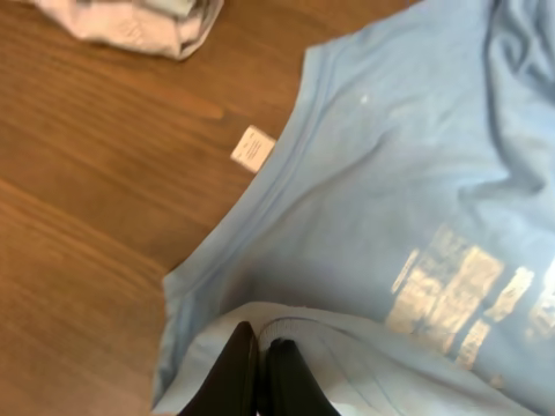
Tell me the distance between the camera and the surface at (548, 381). Give it in mm.
Answer: 276 mm.
Depth estimate for the surface at (9, 125), please. Give it in mm.
Answer: 274 mm.
In this picture, how far from the camera is the surface at (309, 103) in mm?
Answer: 276 mm.
How far away does the surface at (180, 134) sit from the point where this was shot in mm?
Answer: 276 mm.
distance from camera to the surface at (160, 201) in mm?
Answer: 275 mm.
How far back from the lens is the surface at (242, 357) in mm?
Answer: 74 mm.
the surface at (76, 361) further than 600 mm from cam
Answer: No.
